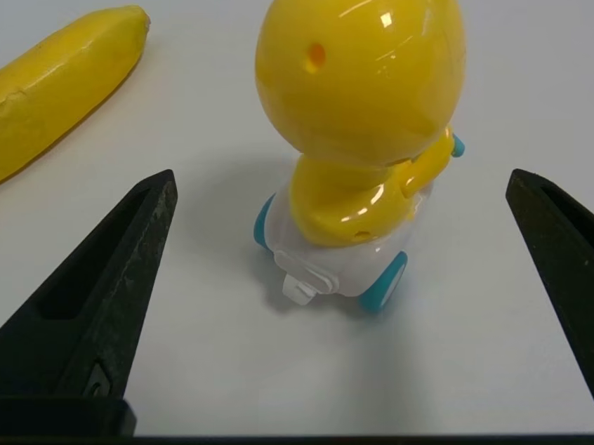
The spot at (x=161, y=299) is 0 mm above the table.
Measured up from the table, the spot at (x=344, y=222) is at 48 mm.
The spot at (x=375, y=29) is 109 mm above the table.
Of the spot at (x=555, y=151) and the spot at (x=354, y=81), the spot at (x=354, y=81) is higher.
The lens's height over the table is 173 mm.
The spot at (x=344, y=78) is 103 mm above the table.
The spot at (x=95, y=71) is 23 mm above the table.
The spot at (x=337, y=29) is 110 mm above the table.
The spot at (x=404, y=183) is 48 mm above the table.
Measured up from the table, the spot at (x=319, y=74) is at 103 mm.
